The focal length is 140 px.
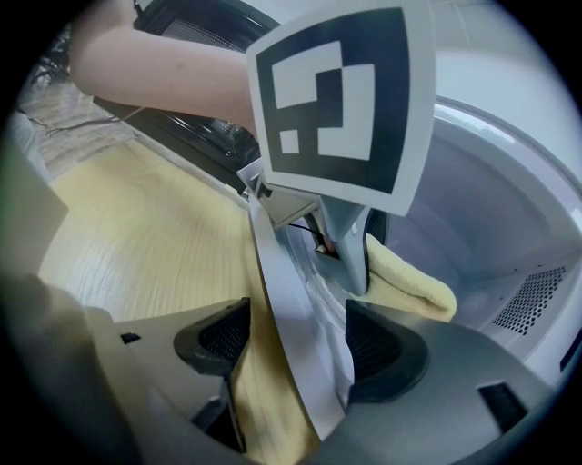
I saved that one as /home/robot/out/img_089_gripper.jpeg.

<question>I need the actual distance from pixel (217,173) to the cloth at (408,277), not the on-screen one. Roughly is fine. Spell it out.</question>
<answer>Two hundred seventy-two millimetres.</answer>
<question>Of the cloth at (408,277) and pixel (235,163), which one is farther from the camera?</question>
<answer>Pixel (235,163).</answer>
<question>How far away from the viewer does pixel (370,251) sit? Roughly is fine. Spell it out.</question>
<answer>One hundred seventeen millimetres.</answer>
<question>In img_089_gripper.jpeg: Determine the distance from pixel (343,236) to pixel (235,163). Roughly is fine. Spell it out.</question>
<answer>One hundred ninety millimetres.</answer>
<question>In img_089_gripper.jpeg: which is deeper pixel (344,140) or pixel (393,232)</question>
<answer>Pixel (393,232).</answer>
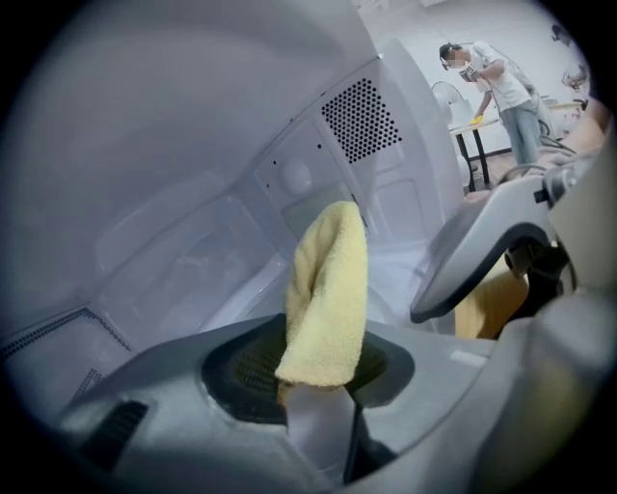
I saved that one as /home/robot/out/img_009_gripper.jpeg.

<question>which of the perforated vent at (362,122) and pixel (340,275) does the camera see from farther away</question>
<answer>The perforated vent at (362,122).</answer>
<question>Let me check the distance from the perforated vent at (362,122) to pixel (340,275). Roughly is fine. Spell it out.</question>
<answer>One hundred twenty-one millimetres.</answer>
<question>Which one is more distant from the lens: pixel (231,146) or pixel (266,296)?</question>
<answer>Pixel (266,296).</answer>
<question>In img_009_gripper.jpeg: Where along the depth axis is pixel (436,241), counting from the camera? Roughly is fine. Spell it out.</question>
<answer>One hundred eighteen millimetres.</answer>
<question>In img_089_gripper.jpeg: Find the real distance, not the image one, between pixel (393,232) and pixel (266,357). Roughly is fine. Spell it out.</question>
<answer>Three hundred fifty-one millimetres.</answer>
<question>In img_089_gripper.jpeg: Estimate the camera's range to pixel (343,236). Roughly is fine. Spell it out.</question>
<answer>Eighty-six millimetres.</answer>
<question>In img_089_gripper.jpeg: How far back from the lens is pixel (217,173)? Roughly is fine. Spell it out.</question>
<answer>One hundred eighty-nine millimetres.</answer>
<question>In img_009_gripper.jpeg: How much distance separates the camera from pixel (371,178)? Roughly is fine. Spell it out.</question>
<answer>One hundred eighteen millimetres.</answer>
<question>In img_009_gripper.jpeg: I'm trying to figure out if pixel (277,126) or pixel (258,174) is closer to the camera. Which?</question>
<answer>Pixel (277,126).</answer>
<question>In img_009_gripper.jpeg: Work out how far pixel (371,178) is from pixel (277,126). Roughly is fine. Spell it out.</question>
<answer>One hundred seven millimetres.</answer>
